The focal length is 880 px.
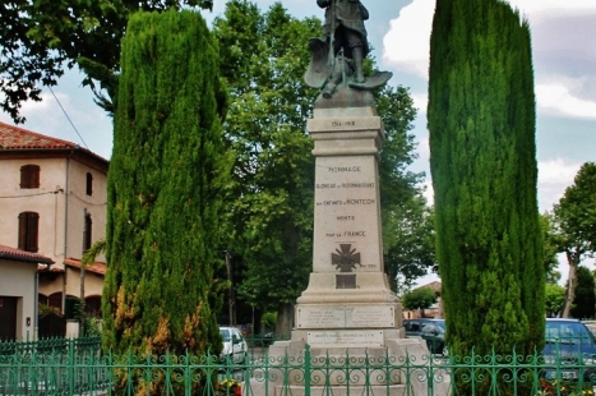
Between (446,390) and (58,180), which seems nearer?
(446,390)

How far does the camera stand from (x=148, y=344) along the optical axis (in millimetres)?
9808

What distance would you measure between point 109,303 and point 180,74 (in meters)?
2.76

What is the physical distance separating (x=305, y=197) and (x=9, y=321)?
38.7 feet

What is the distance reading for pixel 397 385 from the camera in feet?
41.9

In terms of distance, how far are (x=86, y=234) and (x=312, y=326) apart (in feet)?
99.7

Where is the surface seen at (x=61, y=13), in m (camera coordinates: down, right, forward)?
(-3.07, -3.93, 14.56)

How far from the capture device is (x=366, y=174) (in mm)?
14427

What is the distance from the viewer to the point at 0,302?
3051 centimetres

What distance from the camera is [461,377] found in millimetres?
9391

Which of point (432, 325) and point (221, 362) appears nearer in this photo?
point (221, 362)

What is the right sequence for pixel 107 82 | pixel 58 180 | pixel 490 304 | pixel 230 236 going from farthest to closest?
1. pixel 58 180
2. pixel 230 236
3. pixel 107 82
4. pixel 490 304

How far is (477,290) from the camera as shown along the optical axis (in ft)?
31.7

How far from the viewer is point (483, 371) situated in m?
9.44

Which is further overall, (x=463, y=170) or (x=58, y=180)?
(x=58, y=180)

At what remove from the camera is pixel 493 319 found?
9.50 metres

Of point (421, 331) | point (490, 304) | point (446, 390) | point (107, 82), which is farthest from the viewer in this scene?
point (421, 331)

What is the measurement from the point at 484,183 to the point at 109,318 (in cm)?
447

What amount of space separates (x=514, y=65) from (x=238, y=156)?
80.7 ft

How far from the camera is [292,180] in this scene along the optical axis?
3412cm

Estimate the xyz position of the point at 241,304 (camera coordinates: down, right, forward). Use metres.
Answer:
(6.49, -3.42, 53.75)

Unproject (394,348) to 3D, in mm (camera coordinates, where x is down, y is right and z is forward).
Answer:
(2268, 1469, 13348)

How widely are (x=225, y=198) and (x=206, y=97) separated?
23.5m
